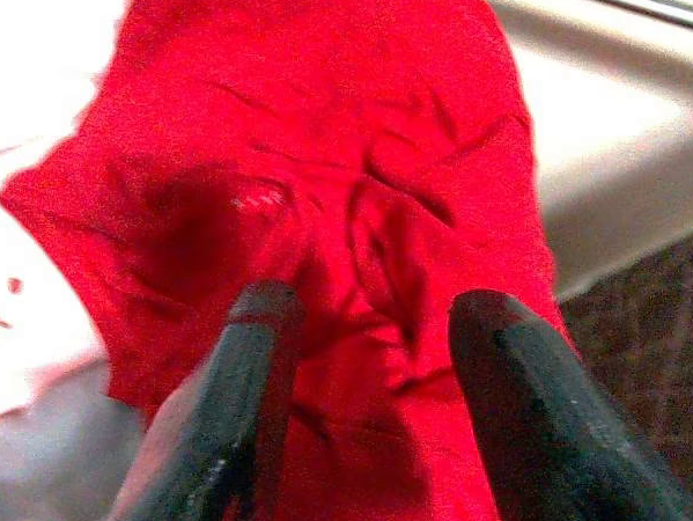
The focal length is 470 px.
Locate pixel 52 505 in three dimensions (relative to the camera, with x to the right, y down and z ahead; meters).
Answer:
(-0.125, 0.104, 0.196)

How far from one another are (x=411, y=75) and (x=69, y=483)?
24.1 cm

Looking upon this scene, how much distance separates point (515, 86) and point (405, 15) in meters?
0.07

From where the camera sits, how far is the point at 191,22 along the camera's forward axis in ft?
0.81

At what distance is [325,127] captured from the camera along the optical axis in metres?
0.24

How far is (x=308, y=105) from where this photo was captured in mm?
245

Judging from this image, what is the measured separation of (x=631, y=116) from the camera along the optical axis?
308 mm

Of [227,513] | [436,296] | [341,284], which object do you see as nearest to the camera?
[227,513]

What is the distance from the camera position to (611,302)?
12.78 inches

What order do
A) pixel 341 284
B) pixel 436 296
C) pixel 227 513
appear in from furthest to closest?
1. pixel 341 284
2. pixel 436 296
3. pixel 227 513

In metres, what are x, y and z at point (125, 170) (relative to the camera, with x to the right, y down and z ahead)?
(-0.120, -0.049, 0.250)

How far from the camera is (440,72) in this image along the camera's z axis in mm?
225

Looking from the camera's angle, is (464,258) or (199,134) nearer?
(464,258)

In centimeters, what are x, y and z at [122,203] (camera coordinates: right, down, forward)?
(-12.1, -3.1, 24.9)

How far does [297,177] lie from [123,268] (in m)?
0.10

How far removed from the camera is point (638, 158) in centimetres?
32.8

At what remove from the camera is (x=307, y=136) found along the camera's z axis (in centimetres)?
24.9

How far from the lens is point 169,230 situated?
248mm

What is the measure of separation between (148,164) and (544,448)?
0.799 ft

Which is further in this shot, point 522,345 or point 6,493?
point 6,493

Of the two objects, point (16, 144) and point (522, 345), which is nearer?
point (522, 345)

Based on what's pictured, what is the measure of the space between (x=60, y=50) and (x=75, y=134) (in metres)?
0.05

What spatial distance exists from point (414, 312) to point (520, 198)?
7.6 cm
